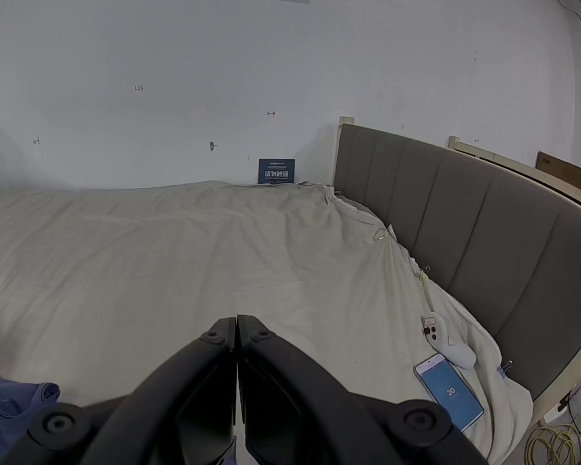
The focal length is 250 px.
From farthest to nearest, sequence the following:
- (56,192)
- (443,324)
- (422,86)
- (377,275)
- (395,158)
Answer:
(422,86)
(56,192)
(395,158)
(377,275)
(443,324)

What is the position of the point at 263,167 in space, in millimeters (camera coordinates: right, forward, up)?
(-123, 1181, 310)

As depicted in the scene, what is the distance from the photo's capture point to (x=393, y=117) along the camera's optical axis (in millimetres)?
1215

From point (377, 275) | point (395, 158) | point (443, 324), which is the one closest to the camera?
point (443, 324)

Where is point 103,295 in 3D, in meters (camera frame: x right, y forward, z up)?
(-0.372, 0.411, -0.139)

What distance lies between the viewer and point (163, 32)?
76.8 centimetres

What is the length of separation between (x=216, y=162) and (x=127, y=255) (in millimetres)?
700

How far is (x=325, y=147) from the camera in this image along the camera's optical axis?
3.962 feet

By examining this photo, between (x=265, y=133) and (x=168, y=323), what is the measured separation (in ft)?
3.11

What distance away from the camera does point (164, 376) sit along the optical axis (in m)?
0.06

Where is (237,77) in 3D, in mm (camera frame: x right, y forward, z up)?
(-210, 957, 680)

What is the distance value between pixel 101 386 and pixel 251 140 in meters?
1.08

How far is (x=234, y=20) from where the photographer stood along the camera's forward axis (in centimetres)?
82.6

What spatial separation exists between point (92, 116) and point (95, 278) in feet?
2.96

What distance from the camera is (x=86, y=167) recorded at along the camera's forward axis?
940mm

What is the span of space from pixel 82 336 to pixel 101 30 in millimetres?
1249

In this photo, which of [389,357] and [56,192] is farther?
[56,192]

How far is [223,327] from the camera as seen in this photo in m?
0.10

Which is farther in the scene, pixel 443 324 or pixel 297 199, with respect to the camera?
pixel 297 199

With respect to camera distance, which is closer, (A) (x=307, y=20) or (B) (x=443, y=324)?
(B) (x=443, y=324)

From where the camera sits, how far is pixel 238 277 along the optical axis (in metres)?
0.53

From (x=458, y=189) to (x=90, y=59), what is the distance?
145.6cm

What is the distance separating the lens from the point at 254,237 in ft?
2.25
